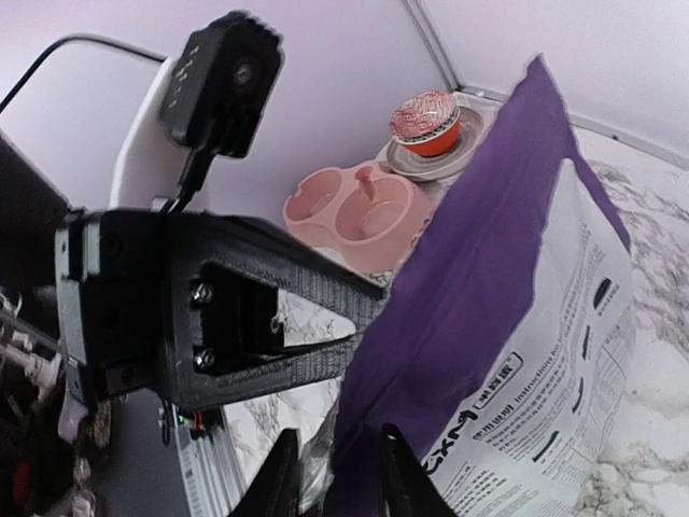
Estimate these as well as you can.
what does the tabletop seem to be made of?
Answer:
it looks like marble or a marble-patterned surface.
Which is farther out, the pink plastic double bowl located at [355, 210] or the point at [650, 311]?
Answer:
The pink plastic double bowl located at [355, 210].
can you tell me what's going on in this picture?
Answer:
a black robot gripper is at a purple and white bag with printed text, over a marble-look table with a pink double bowl and a small stack of dishes behind it.
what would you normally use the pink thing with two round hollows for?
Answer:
it's normally used to hold food and water, likely for a pet.
